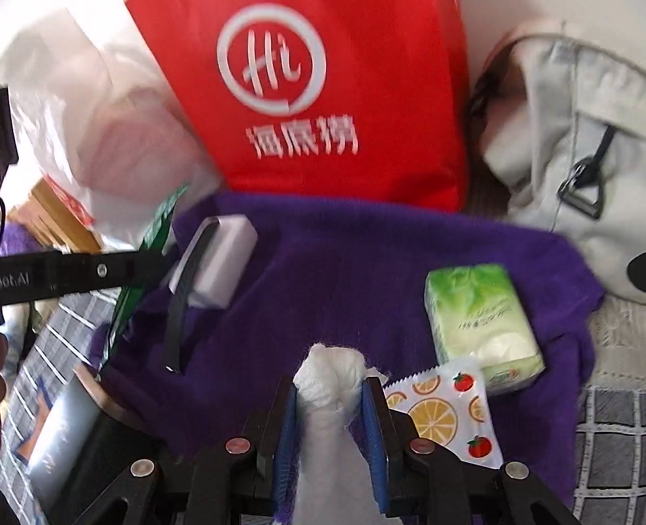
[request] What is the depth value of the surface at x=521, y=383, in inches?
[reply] roughly 5.2 inches
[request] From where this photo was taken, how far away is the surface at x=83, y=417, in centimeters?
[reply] roughly 14.4 centimeters
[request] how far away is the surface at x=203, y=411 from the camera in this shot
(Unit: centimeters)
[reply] roughly 18.8 centimeters
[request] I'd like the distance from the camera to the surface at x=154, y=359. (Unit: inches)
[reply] roughly 9.2 inches
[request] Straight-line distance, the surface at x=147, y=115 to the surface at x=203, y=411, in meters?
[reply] roughly 0.299 meters
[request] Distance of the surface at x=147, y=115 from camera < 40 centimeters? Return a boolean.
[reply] true
